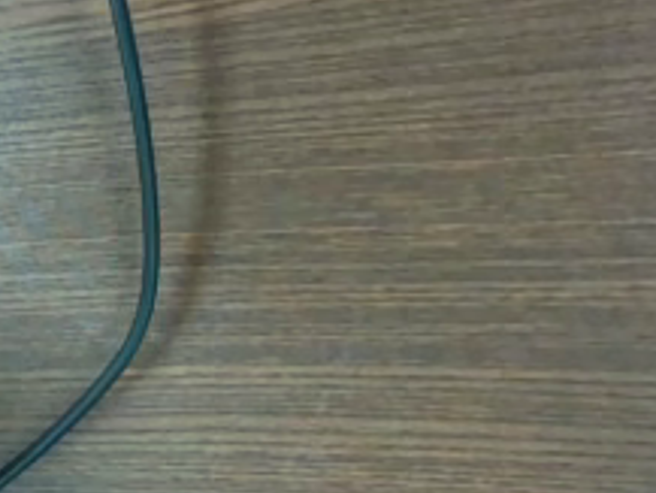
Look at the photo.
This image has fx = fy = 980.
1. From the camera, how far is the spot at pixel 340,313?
around 23.7 centimeters
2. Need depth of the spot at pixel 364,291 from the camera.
around 23.7 centimeters
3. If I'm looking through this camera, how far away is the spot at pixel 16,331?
around 24.4 centimeters
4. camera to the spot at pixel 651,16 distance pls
around 23.1 centimeters
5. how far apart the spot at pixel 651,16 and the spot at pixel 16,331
around 16.3 centimeters
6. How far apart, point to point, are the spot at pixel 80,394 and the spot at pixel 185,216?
around 5.3 centimeters
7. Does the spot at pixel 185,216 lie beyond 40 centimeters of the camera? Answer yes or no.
no
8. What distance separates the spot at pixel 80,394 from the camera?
around 24.3 centimeters
